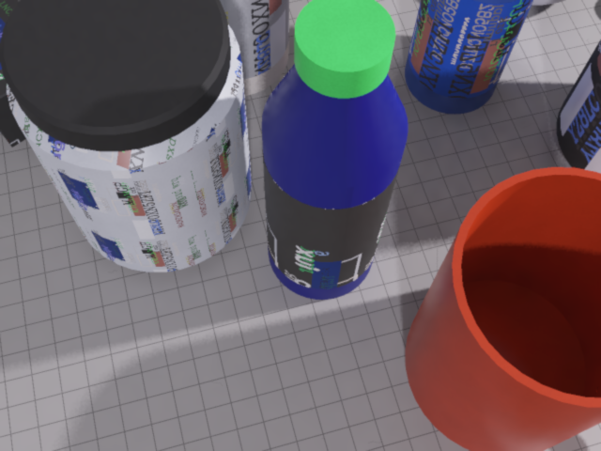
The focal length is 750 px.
The surface at 311,272 is it farther from camera than the bottle at 331,148? Write 1 for yes and 0 for no. 1
The surface at 268,163 to the jar at 135,121, how far? 1.9 inches
Quick one: depth of the surface at 88,45? 10.5 inches
Tell me if the surface at 268,163 is nearer to the camera than 20 inches. Write 1 for yes and 0 for no. 1
What is the distance between the bottle at 331,148 and the surface at 517,163, measured point to point? 7.2 inches
